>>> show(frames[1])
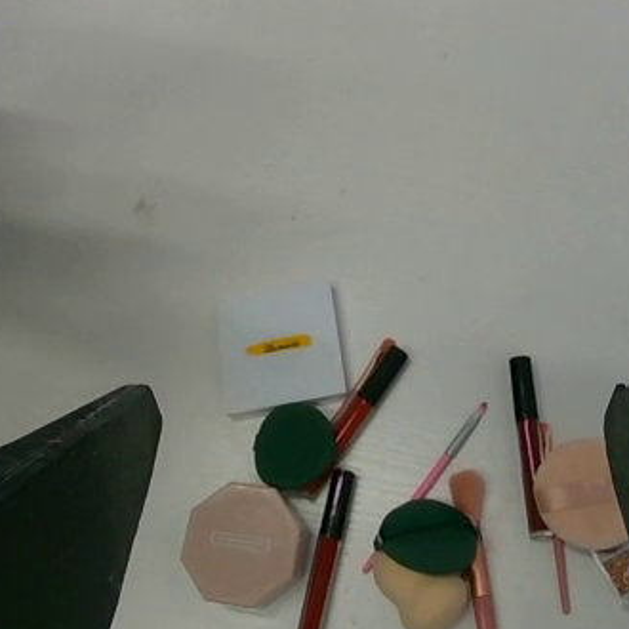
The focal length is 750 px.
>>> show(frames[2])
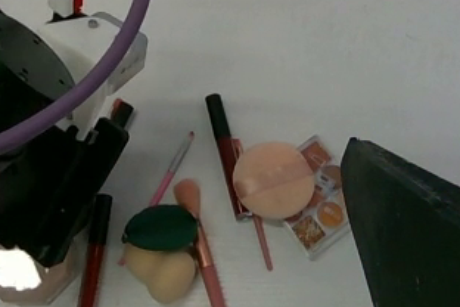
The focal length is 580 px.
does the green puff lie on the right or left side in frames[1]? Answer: right
